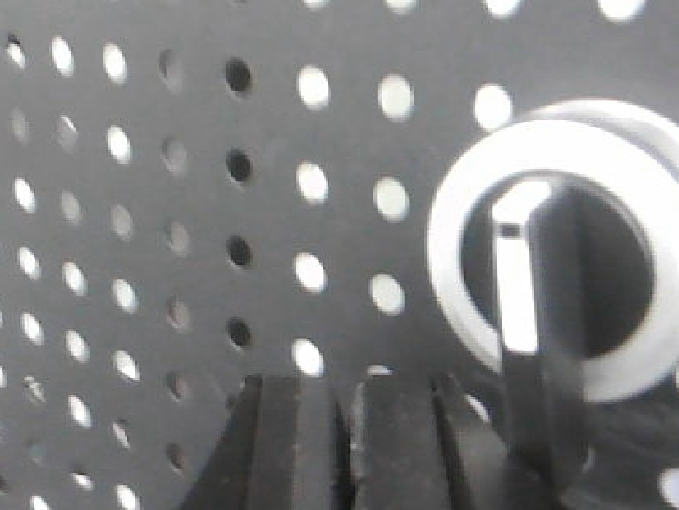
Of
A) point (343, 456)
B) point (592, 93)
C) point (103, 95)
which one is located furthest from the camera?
point (103, 95)

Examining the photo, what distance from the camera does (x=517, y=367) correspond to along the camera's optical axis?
103 mm

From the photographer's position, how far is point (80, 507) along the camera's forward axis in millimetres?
206

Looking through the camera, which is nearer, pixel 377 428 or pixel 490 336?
pixel 377 428

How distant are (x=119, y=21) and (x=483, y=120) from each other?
7.7cm

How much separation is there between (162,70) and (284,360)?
0.060m

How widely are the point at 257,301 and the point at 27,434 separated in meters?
0.088

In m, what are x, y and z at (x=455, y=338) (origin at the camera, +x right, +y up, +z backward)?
(0.019, -0.014, -0.140)

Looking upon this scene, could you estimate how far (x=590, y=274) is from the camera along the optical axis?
0.111m

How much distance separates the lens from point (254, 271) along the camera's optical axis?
0.520ft

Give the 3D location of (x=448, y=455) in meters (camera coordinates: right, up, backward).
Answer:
(0.012, -0.022, -0.091)

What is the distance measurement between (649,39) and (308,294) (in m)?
0.073

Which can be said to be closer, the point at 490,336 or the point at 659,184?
the point at 659,184

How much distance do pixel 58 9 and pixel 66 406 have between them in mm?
91

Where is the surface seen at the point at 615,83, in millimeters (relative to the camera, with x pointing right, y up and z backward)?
(38, 24, -115)

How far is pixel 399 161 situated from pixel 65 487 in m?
0.127

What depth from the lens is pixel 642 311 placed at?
4.24 inches

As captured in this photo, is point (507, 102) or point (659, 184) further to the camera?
point (507, 102)

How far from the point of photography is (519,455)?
0.336ft

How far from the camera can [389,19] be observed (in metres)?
0.131

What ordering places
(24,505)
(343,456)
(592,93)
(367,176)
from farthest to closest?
1. (24,505)
2. (367,176)
3. (592,93)
4. (343,456)

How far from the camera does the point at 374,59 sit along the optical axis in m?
0.136

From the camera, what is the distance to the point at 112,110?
0.169 m
